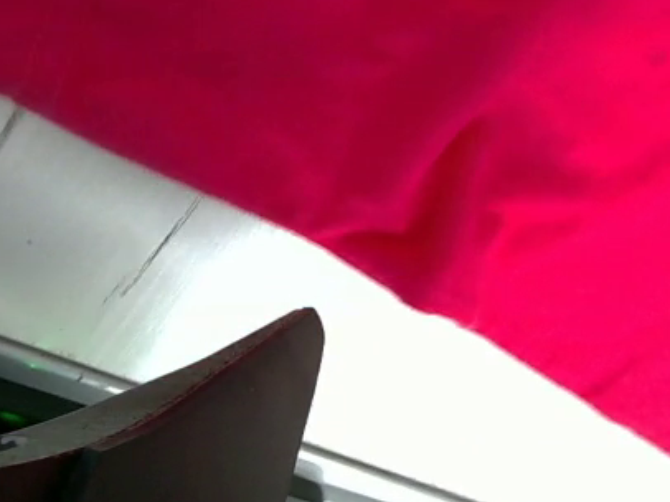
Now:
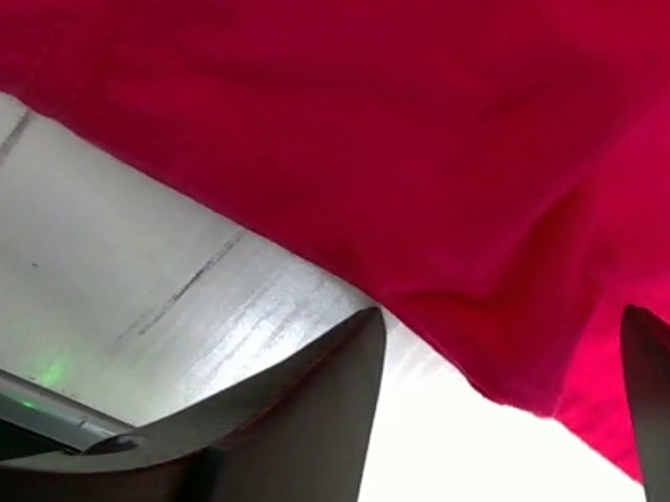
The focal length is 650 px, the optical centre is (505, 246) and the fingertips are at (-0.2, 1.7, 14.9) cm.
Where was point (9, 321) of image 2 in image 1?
[10, 294]
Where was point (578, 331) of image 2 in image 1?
[482, 252]
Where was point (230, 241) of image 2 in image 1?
[192, 204]
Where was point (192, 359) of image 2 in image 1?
[169, 314]
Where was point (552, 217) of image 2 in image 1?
[444, 159]
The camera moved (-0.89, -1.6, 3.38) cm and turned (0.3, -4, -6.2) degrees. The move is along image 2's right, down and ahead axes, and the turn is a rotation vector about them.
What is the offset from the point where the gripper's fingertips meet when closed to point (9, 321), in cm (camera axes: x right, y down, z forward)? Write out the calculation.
Same point in image 1: (10, 294)
Lens distortion: small
With the camera's turn undone = (10, 294) rotated by (-0.3, 4, 6.2) degrees = (76, 246)
Parallax in y = 246 - 321 = -75 px
Pixels from centre = 246 - 246 = 0 px
Depth = (focal length · move down - pixels from centre · move ahead) / parallax = (650 · (-1.6) - 0 · 3.38) / (-75) = (-1040 - 0) / (-75) = -1040 / (-75) = 13.9 cm
Right of the camera ≈ -10.8 cm
Down from the camera ≈ 1.6 cm
From the fingertips = (right, down, depth) - fingertips = (-10.8, 1.6, 13.9) - (-0.2, 1.7, 14.9) = (-10.6, -0.1, -1.0) cm
Between the fingers? no
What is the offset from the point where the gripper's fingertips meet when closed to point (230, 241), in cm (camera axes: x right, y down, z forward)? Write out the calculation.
Same point in image 1: (192, 204)
Lens distortion: small
With the camera's turn undone = (192, 204) rotated by (-0.3, 4, 6.2) degrees = (252, 178)
Parallax in y = 178 - 241 = -63 px
Pixels from centre = 178 - 246 = -68 px
Depth = (focal length · move down - pixels from centre · move ahead) / parallax = (650 · (-1.6) - (-68) · 3.38) / (-63) = (-1040 - (-229.84)) / (-63) = -810.16 / (-63) = 12.9 cm
Right of the camera = (x - centre x) · depth / focal length = (230 - 505) · 12.9 / 650 = -5.5 cm
Down from the camera = (y - centre y) · depth / focal length = (241 - 246) · 12.9 / 650 = -0.1 cm
From the fingertips = (right, down, depth) - fingertips = (-5.5, -0.1, 12.9) - (-0.2, 1.7, 14.9) = (-5.3, -1.8, -2.0) cm
Between the fingers? no
